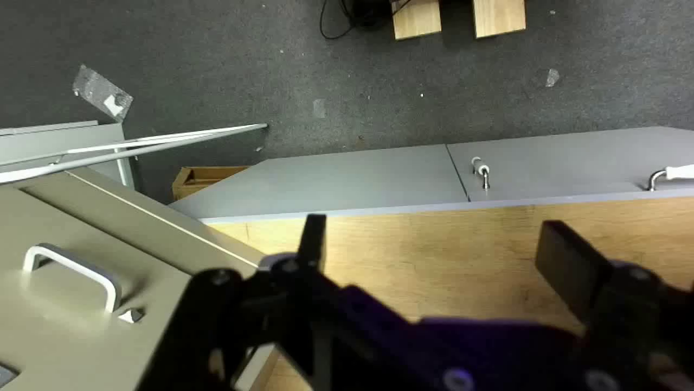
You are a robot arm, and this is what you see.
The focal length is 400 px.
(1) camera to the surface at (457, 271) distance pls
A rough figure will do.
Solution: 17 inches
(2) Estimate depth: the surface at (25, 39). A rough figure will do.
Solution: 53 inches
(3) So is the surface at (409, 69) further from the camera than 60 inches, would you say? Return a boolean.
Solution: false
